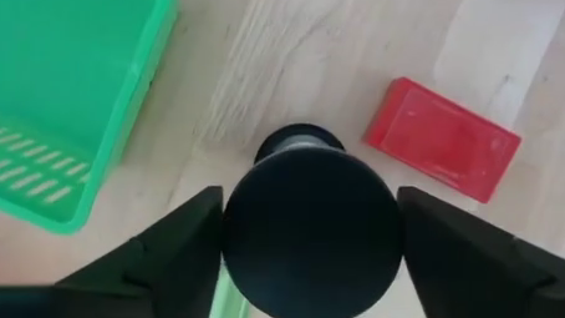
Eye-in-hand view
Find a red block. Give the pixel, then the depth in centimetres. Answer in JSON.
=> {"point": [442, 139], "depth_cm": 17.8}
